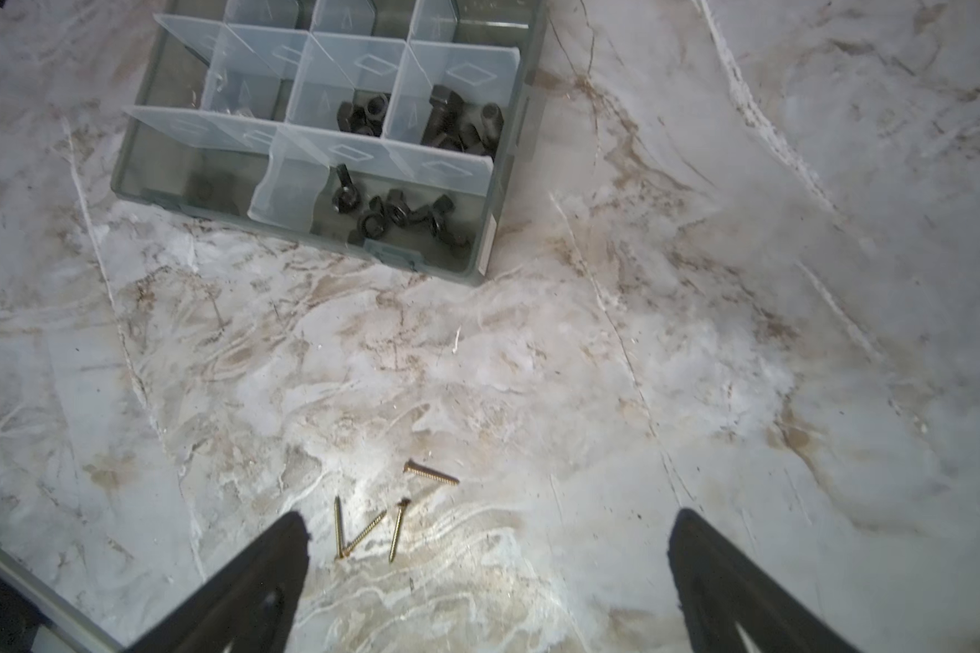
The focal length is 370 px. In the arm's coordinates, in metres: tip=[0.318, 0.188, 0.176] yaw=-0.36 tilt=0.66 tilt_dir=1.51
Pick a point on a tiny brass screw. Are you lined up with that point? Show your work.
Tiny brass screw: at (414, 467)
Spot straight below the gripper: (541, 437)
Offset right in the image ≈ -0.089 m
Offset up in the image ≈ -0.022 m
Image right, in the arm's axes = (cos(yaw), sin(yaw)) = (cos(-0.36), sin(-0.36)) = (0.936, -0.352)
Image up, in the arm's axes = (-sin(yaw), cos(yaw)) = (0.352, 0.936)
Move = offset right * image right + offset up * image up = -0.089 * (0.936, -0.352) + (-0.022) * (0.352, 0.936) = (-0.091, 0.011) m
Target = tip + move = (0.318, 0.188) + (-0.091, 0.011) = (0.227, 0.199) m
Distance to move = sqrt((-0.091)^2 + 0.011^2) = 0.092 m
Lined up (within 0.02 m)? 0.092 >= 0.02, so no
